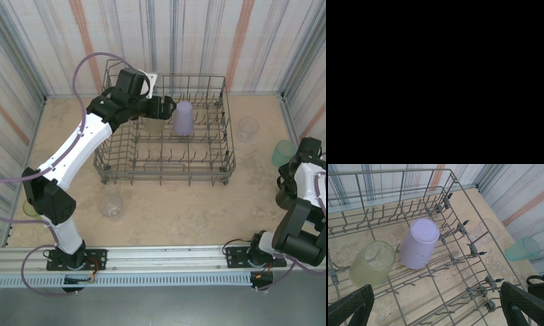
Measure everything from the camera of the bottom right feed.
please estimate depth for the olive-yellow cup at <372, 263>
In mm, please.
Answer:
219 mm.
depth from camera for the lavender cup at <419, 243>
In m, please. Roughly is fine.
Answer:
0.26 m.
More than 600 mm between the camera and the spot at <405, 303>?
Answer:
No.
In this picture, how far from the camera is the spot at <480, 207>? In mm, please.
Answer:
626 mm.
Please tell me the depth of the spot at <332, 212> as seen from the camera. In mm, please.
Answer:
408 mm.
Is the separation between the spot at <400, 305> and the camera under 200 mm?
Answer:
No.
